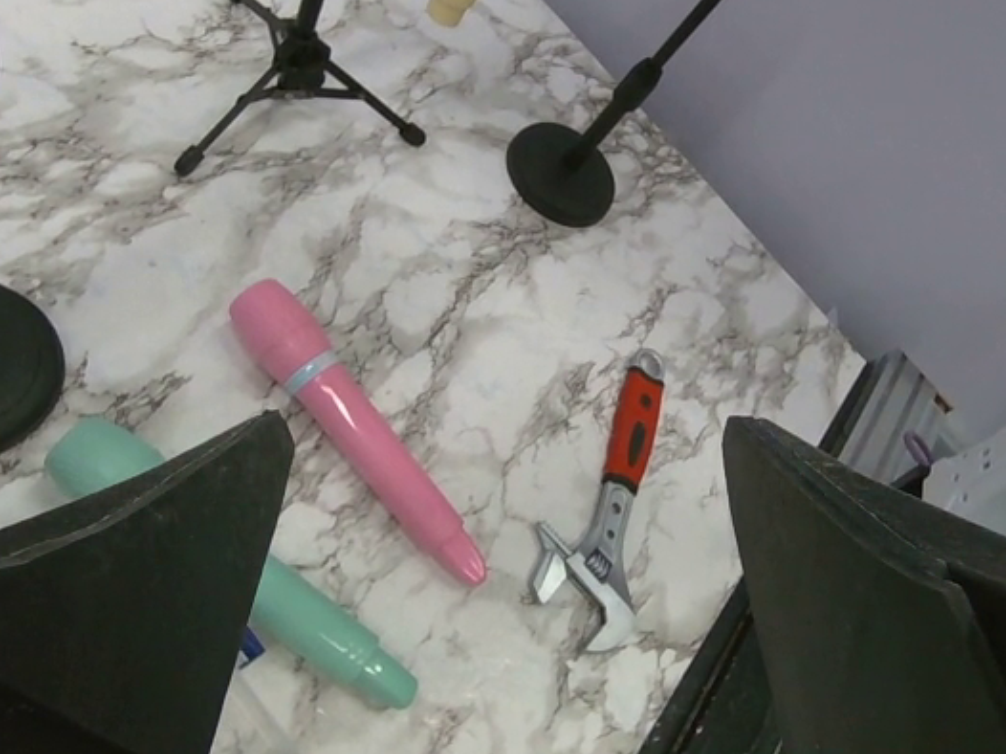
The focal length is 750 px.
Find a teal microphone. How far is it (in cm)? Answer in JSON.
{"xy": [98, 454], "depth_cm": 38.3}
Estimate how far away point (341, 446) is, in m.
0.469
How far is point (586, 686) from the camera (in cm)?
50.0
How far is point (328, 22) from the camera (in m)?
0.649
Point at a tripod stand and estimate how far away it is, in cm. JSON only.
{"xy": [301, 66], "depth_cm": 53.7}
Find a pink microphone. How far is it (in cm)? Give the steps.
Location: (280, 333)
Opposite edges: (243, 291), (484, 568)
Apparent span = √((484 - 243)² + (568 - 291)²) = 367 px
True span ≈ 23.0 cm
Depth = focal length × true span / apparent span = 750 × 23.0 / 367 = 47.0 cm
